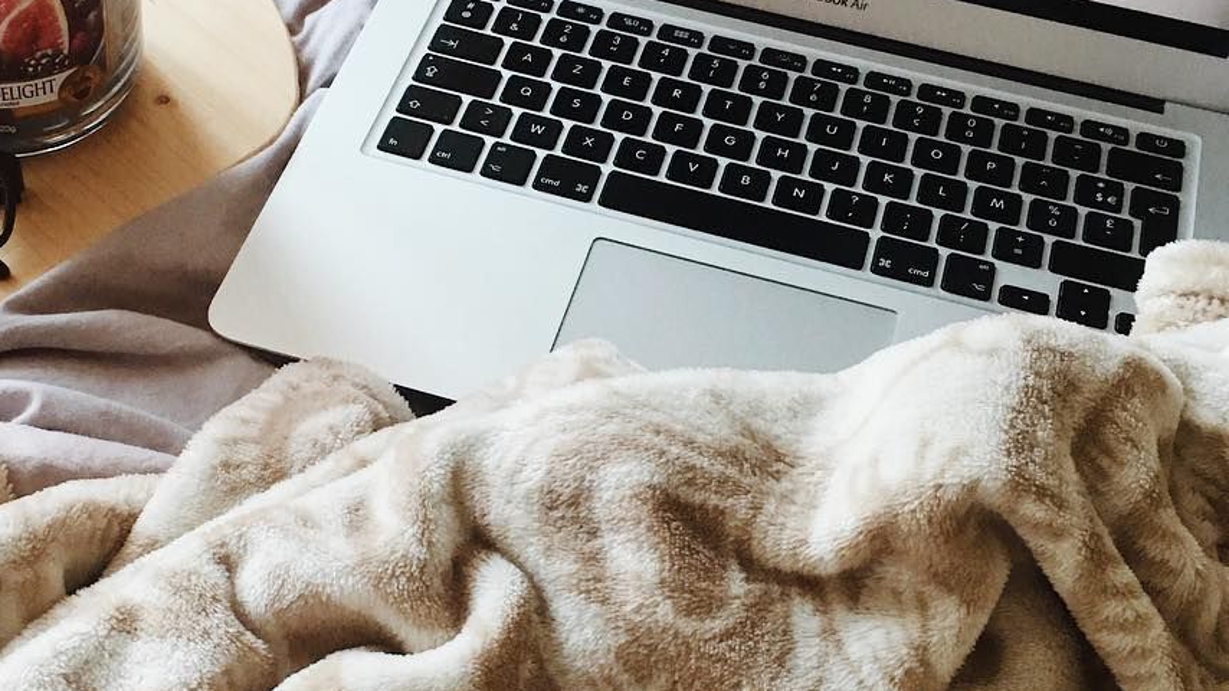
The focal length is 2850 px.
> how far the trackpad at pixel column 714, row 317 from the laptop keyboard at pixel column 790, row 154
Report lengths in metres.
Best guess: 0.075m.
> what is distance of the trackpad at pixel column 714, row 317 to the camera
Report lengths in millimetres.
Its depth is about 933mm.
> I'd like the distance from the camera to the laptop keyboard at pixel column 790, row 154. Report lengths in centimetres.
That's 97.3cm.
